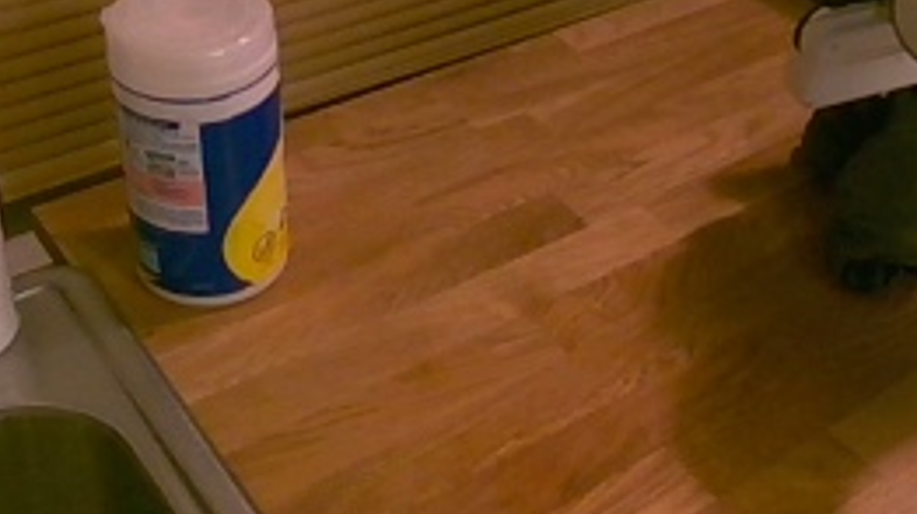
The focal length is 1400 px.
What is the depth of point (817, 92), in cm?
101.4
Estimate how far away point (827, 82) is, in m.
1.010
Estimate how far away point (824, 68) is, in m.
0.997
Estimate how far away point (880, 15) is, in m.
0.994
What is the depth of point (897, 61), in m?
1.022
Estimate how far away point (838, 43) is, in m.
0.984
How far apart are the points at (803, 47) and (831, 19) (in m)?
0.029
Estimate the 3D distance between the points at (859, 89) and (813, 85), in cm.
4.3
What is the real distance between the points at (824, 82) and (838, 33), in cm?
4.4
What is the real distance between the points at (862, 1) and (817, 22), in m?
0.035
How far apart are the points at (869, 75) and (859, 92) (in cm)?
1.7
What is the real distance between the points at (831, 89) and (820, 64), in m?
0.031
